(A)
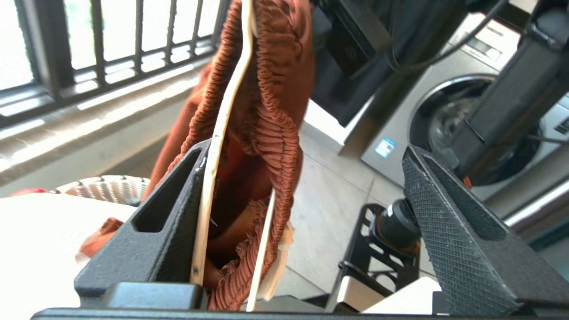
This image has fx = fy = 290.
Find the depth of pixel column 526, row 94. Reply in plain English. Seen from the camera, pixel column 526, row 94 lies at a depth of 32.3 cm.
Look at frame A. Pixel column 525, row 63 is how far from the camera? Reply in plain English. The depth of pixel column 525, row 63 is 32.1 cm.
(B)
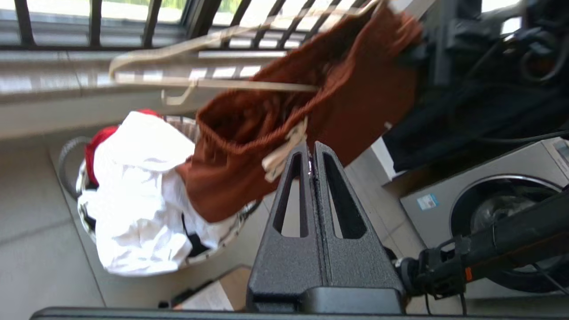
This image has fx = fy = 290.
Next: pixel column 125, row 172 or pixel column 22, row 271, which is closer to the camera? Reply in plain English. When pixel column 125, row 172 and pixel column 22, row 271 are compared by distance to the camera, the closer is pixel column 125, row 172.
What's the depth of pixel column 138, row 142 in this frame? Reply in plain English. The range from the camera to pixel column 138, row 142 is 59.4 cm.
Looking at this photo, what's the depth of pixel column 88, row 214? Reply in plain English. The z-distance from the camera to pixel column 88, row 214 is 57.2 cm.
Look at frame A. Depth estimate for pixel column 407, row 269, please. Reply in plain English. By my estimate, pixel column 407, row 269 is 54.4 cm from the camera.
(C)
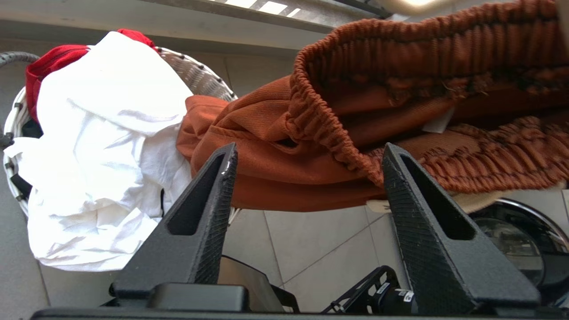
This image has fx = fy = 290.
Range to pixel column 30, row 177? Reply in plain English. The distance from the camera to pixel column 30, row 177 is 37.2 cm.
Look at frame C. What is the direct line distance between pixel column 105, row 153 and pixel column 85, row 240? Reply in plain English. As the crow flies, pixel column 105, row 153 to pixel column 85, row 240 is 12.7 cm.
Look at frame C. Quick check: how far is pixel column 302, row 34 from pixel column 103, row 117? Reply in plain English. A string stretched from pixel column 302, row 34 to pixel column 103, row 117 would measure 81.5 cm.
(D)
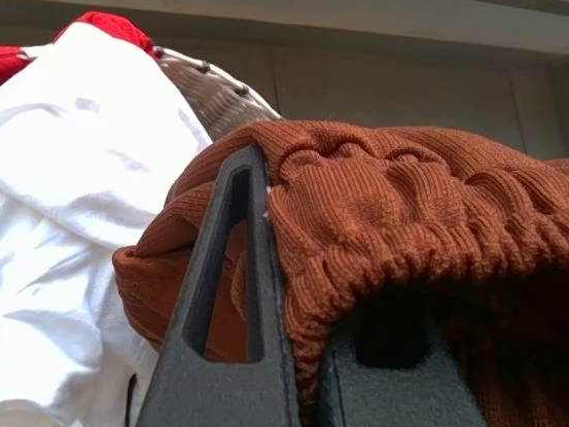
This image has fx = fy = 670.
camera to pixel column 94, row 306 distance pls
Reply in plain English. From the viewpoint of this photo, pixel column 94, row 306 is 40.5 cm away.
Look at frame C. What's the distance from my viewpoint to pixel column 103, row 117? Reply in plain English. The picture puts pixel column 103, row 117 at a depth of 37.7 cm.
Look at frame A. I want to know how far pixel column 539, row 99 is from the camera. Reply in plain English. In camera coordinates, pixel column 539, row 99 has a depth of 32.0 cm.
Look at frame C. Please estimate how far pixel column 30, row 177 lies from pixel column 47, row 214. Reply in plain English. The Euclidean distance from pixel column 30, row 177 to pixel column 47, row 214 measures 5.4 cm.
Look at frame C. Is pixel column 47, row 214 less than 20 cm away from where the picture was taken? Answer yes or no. No.
